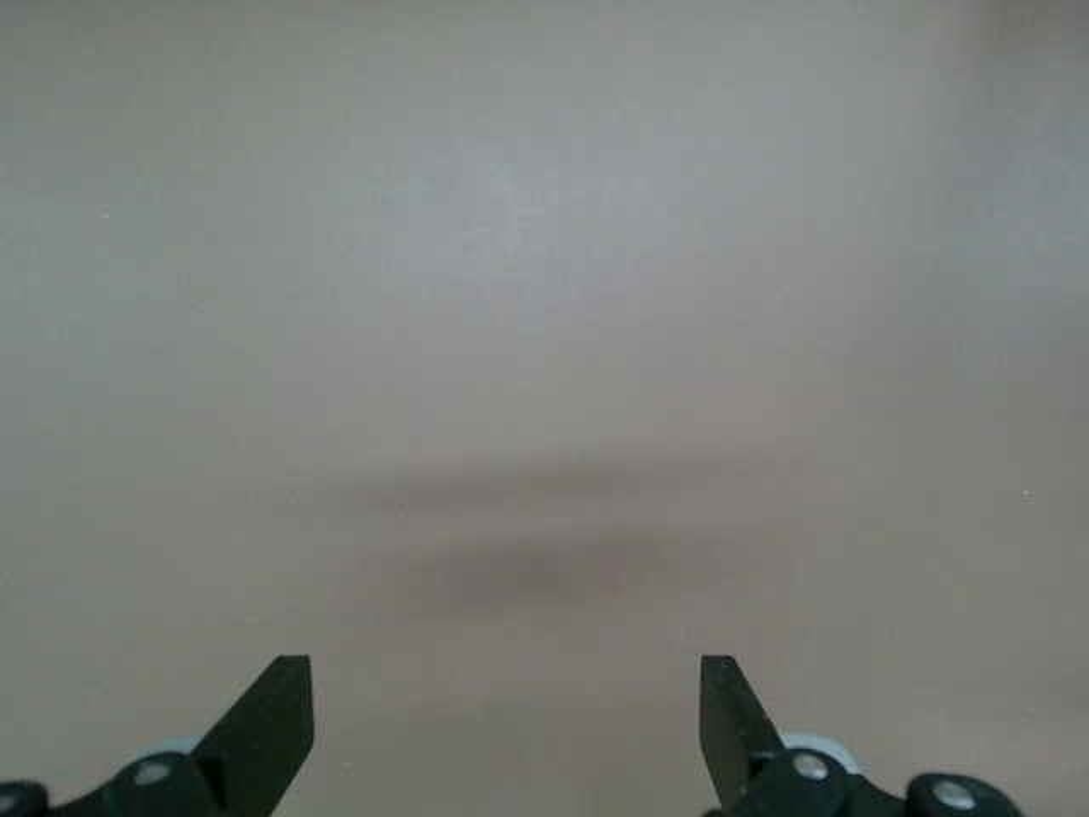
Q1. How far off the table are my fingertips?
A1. approximately 16.5 inches

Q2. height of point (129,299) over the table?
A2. approximately 0.0 inches

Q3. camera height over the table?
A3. approximately 22.5 inches

